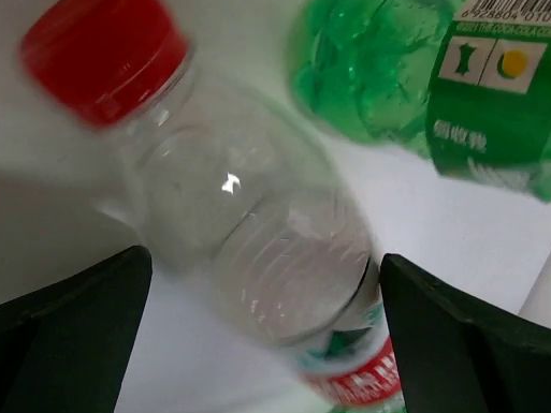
Q1. Distance of pixel x=141, y=386 from the lens?
A1. 6.8 inches.

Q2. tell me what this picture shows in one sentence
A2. a close-up of plastic bottles lying on a pale surface, with a black gripper's fingers reaching in from the bottom.

Q3. Range to pixel x=98, y=336?
A3. 4.2 inches.

Q4. Relative to the camera, is the green bottle @ x=452, y=78 nearer than pixel x=270, y=53? Answer yes or no.
A4. Yes.

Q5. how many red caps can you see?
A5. just one

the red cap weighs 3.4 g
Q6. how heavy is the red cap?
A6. 3.4 g

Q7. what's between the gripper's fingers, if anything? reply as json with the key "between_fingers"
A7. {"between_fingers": "clear plastic bottle"}

